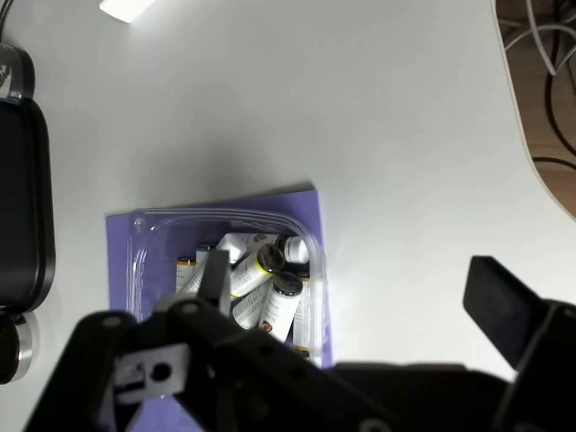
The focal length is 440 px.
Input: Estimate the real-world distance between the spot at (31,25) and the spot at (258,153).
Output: 40.2 centimeters
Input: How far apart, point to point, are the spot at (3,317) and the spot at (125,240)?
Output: 20.7 centimeters
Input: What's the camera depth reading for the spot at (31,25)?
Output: 56.3 centimeters
